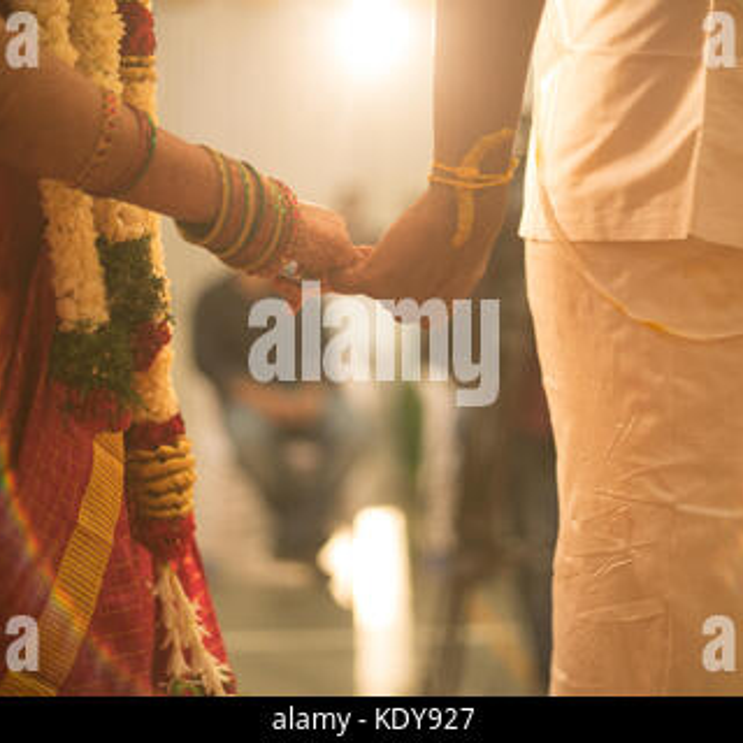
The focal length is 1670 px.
The distance between the lens and the white dhoti is 1.9 meters.
